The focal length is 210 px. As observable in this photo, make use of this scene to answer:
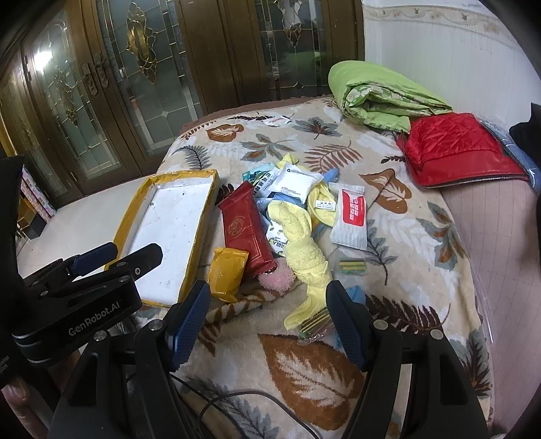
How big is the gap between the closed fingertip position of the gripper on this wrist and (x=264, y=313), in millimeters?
159

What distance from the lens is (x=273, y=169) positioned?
1.349 ft

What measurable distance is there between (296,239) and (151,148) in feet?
4.646

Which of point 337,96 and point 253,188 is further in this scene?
point 337,96

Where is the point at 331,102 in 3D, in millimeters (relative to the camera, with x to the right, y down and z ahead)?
(242, -481, 663)

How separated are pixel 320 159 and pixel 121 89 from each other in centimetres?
133.2

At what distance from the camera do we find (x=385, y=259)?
29.3cm

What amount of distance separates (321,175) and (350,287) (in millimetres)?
189

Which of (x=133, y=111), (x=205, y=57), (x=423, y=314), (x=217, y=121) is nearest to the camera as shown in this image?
(x=423, y=314)

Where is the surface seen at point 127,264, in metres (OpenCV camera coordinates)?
(-0.092, 0.024, 0.113)

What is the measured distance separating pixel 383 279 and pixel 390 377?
10.38 inches

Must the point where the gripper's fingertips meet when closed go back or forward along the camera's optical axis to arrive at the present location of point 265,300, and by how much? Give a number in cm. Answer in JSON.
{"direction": "forward", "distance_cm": 13.6}

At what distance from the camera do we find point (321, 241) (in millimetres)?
321

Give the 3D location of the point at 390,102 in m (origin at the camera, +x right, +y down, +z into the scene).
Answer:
(0.338, -0.353, 0.427)

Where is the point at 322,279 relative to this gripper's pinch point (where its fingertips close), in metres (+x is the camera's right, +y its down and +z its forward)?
(0.068, 0.029, 0.128)

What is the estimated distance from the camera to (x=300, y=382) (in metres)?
0.209

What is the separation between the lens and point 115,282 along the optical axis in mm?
86

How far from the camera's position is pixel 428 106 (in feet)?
1.353

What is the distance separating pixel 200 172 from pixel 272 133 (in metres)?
0.268

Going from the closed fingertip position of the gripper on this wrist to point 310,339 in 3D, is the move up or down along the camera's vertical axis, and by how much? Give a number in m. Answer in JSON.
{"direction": "down", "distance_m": 0.097}

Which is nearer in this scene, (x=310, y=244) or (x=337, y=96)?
(x=310, y=244)

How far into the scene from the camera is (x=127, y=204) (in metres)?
1.196

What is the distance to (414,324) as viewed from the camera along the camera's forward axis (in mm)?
218

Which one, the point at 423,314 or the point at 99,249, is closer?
the point at 99,249

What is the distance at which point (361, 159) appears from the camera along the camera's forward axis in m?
0.455

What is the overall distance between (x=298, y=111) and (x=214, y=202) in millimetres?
502

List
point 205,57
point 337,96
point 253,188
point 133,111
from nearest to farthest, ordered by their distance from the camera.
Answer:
1. point 253,188
2. point 337,96
3. point 205,57
4. point 133,111
